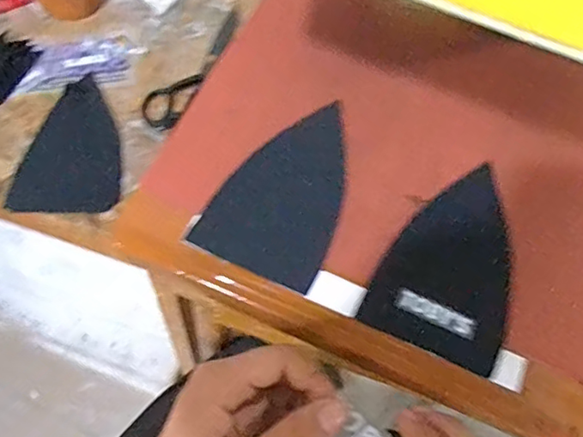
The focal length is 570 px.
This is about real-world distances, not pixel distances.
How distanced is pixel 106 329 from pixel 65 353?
11.6 cm

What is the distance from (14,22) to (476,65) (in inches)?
22.35

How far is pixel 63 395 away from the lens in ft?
4.066

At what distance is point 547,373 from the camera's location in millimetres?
397

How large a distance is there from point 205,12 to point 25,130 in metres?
0.277

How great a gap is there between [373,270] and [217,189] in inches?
5.42

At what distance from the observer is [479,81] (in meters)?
0.491

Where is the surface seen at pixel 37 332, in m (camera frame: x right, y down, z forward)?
(-0.558, 0.250, 1.226)

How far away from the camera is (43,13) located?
2.355 feet

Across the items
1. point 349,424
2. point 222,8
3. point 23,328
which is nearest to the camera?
point 349,424

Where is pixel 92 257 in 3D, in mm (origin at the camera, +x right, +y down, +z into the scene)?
(-416, 82, 1168)

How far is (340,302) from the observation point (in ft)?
1.364

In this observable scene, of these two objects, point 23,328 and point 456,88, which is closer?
point 456,88

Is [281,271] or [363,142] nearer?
[281,271]

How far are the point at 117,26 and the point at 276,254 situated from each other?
0.454 m

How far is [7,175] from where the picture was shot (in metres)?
0.604

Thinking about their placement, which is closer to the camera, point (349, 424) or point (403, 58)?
point (349, 424)

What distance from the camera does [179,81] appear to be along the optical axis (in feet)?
2.176

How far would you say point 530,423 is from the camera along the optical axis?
38.2 centimetres

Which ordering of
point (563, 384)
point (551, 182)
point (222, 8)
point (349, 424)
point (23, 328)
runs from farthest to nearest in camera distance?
point (23, 328), point (222, 8), point (551, 182), point (563, 384), point (349, 424)

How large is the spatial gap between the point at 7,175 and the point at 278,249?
351mm

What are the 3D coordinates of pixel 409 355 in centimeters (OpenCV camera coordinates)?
(8.2, 9.5, 40.0)

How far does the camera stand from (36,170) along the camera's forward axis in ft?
2.023
